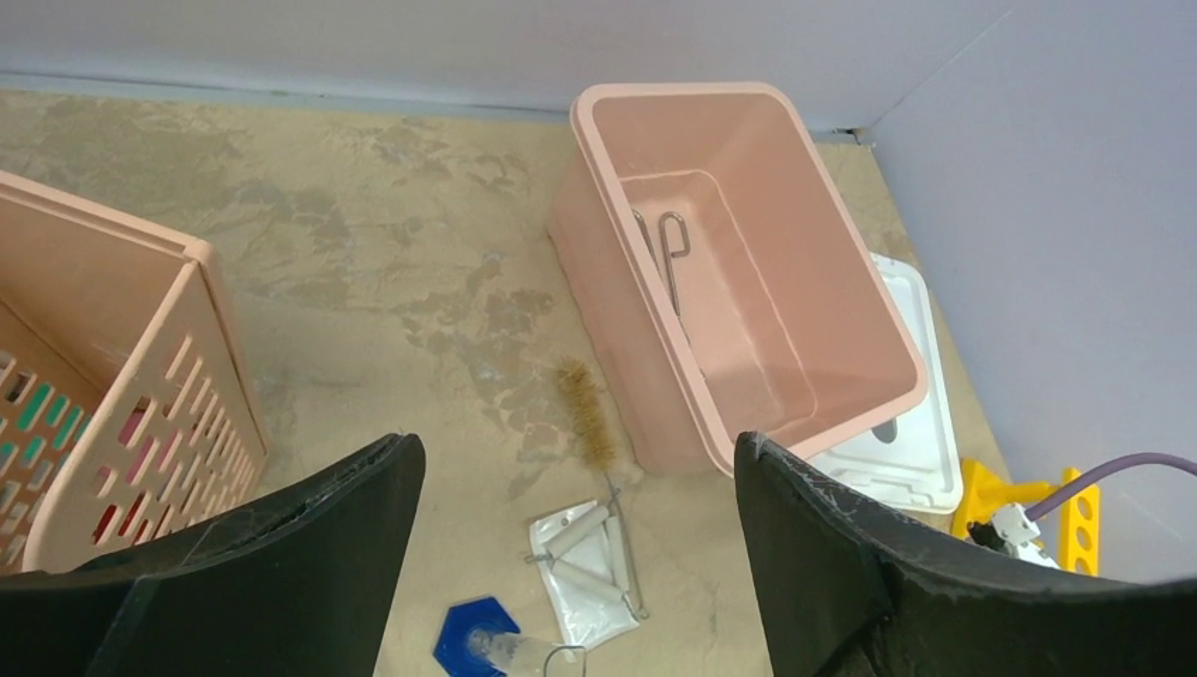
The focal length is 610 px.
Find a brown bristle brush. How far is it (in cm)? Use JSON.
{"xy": [575, 380], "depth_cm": 50.0}
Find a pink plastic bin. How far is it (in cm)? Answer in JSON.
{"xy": [786, 360], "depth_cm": 56.4}
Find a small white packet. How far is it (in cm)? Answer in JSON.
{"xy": [596, 619], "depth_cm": 43.5}
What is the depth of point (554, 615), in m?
0.429
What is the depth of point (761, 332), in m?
0.578
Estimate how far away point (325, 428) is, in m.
0.410
